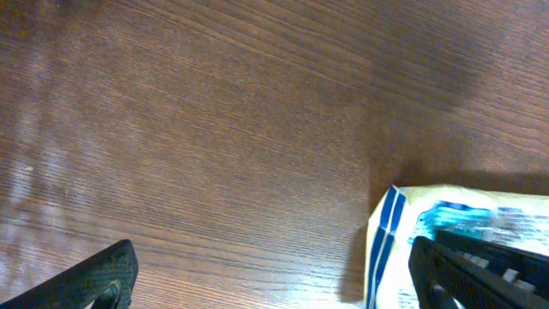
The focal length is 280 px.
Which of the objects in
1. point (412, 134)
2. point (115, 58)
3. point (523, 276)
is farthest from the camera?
point (412, 134)

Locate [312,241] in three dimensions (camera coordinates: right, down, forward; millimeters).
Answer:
(29, 67, 216)

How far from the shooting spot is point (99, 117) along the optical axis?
0.19m

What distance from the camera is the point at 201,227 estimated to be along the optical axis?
206 millimetres

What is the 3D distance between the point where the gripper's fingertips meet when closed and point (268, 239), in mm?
121

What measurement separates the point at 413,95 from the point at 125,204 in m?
0.23

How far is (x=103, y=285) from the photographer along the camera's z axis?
3.05 inches

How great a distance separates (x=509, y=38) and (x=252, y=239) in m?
0.24

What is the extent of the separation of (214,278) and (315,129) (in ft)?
0.45

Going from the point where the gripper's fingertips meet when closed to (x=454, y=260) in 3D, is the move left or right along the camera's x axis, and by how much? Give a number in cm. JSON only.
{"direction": "right", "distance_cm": 4.9}

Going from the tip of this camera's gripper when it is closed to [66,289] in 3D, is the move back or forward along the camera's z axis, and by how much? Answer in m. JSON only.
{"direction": "back", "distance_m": 0.031}

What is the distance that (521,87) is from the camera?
0.21m

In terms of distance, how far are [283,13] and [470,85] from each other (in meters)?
0.15

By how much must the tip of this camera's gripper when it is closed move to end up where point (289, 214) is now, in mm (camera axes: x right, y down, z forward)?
(12, 11, 116)

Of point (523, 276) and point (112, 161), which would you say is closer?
point (523, 276)

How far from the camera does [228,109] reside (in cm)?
19.5

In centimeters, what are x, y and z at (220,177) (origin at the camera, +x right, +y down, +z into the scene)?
(-4.0, 1.6, 20.2)

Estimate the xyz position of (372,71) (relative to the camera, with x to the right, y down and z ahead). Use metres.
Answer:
(0.071, -0.060, 0.201)

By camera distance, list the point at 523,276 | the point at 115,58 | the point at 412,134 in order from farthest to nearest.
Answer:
the point at 412,134 > the point at 115,58 > the point at 523,276

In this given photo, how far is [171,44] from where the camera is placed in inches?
7.27

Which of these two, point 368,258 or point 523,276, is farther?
point 368,258

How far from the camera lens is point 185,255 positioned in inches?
8.19

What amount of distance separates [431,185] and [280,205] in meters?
0.12

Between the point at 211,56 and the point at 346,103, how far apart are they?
0.10m

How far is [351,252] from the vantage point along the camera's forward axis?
0.726ft

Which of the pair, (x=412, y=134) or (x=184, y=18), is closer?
(x=184, y=18)

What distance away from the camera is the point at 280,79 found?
195 mm
